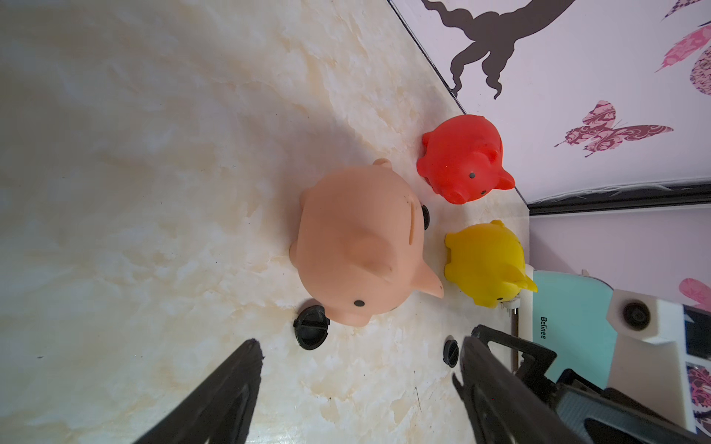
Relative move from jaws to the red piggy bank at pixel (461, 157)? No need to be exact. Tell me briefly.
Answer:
About 13 centimetres right, 0 centimetres up and 25 centimetres forward.
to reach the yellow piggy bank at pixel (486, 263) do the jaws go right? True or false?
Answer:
True.
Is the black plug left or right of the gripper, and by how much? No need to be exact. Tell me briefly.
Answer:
Close to 4 centimetres left.
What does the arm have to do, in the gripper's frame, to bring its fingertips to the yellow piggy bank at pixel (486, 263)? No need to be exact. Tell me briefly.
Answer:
Move 18 centimetres right, 13 centimetres down and 22 centimetres forward.
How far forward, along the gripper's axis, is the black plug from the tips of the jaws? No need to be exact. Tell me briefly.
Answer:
Estimated 9 centimetres.
